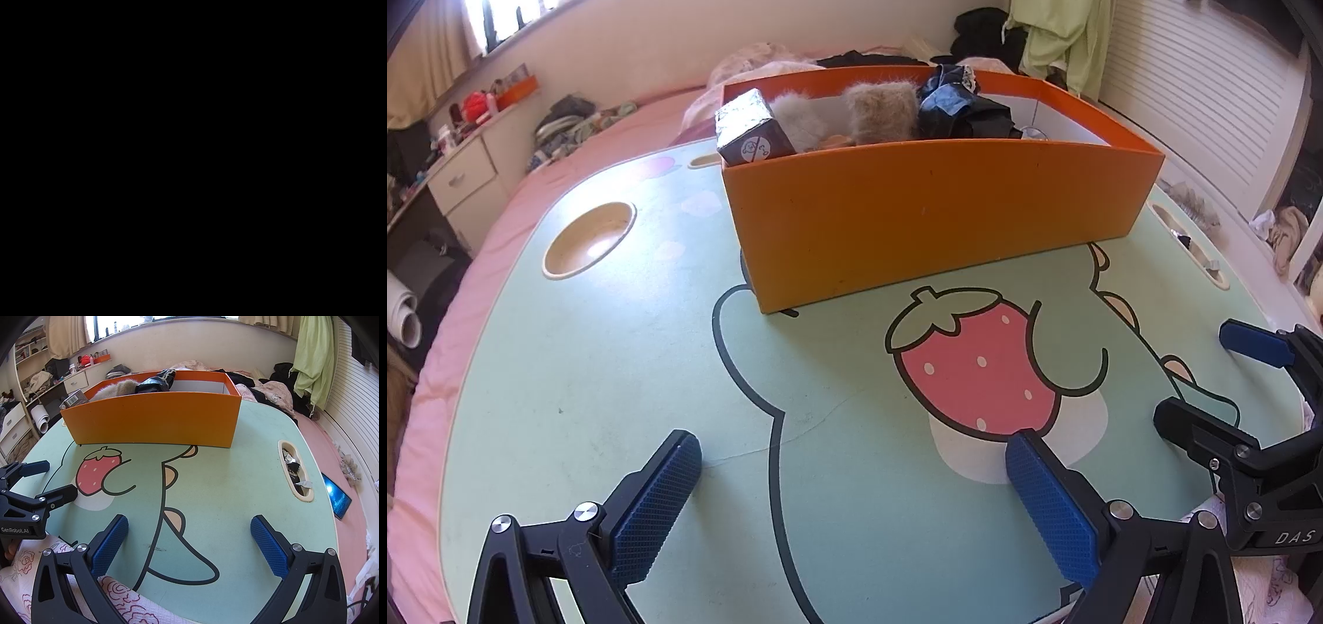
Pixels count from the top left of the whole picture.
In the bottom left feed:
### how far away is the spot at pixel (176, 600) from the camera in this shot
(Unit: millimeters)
77 mm

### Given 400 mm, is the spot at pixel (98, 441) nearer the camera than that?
Yes

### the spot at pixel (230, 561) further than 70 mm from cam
Yes

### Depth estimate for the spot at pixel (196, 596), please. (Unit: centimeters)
8.0 cm

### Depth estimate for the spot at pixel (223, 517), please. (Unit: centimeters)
12.1 cm

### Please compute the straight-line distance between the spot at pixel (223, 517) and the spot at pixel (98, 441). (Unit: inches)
7.6 in

